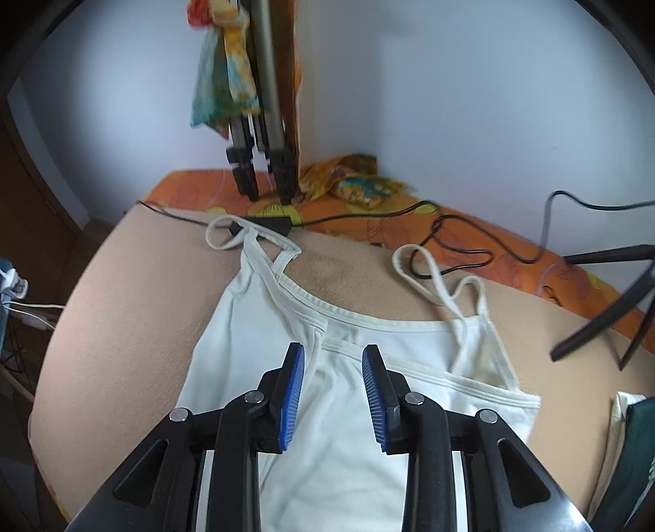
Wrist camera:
closest between pixel column 321, row 417 and pixel column 470, row 197: pixel column 321, row 417
pixel column 325, row 490-pixel column 287, row 70 closer to camera: pixel column 325, row 490
farther object (pixel column 521, row 217 | pixel column 157, row 241): pixel column 157, row 241
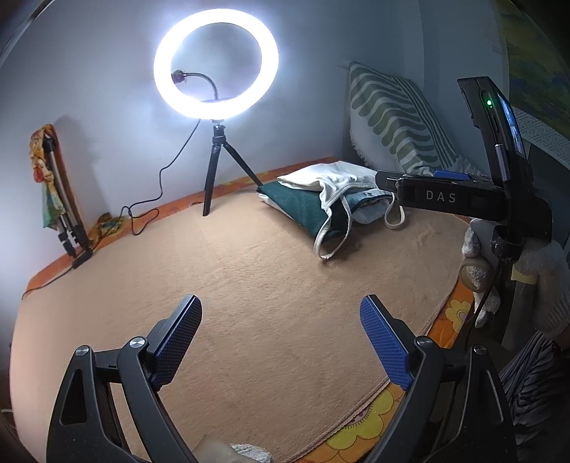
closest between pixel column 118, row 312 and pixel column 384, row 314: pixel column 384, row 314
pixel column 336, row 363-pixel column 331, row 190 closer to camera: pixel column 336, row 363
farther object (pixel column 387, row 145 | pixel column 170, row 407): pixel column 387, row 145
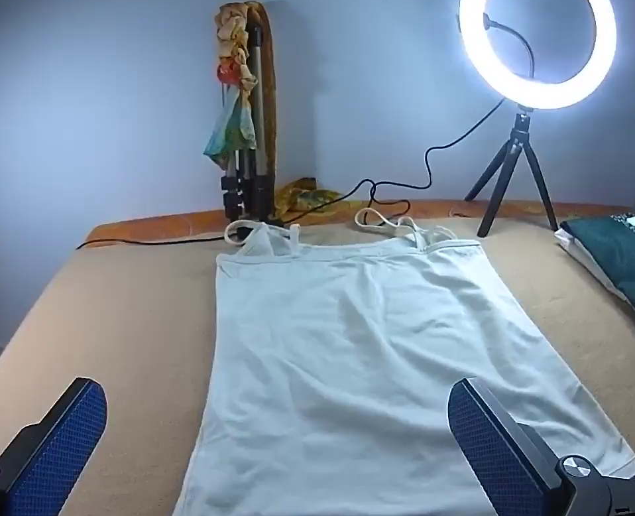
closest between pixel column 154, row 243 and pixel column 354, row 413: pixel column 354, row 413
pixel column 357, row 207-pixel column 7, row 363 closer to camera: pixel column 7, row 363
farther object (pixel column 351, row 141 | pixel column 123, row 477): pixel column 351, row 141
